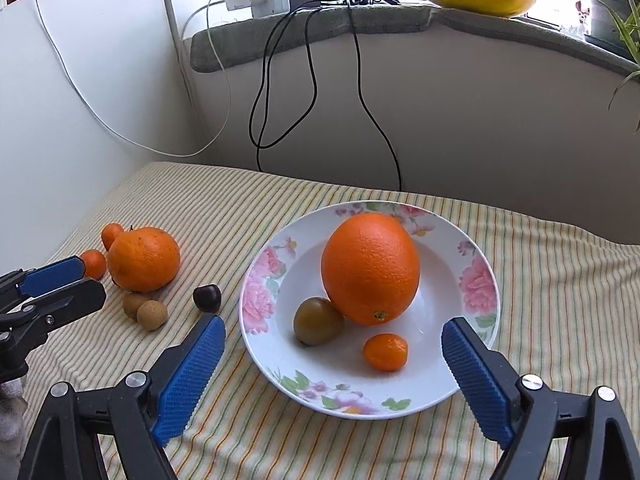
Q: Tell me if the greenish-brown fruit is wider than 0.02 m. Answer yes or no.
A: Yes.
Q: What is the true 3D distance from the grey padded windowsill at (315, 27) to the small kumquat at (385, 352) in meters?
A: 0.404
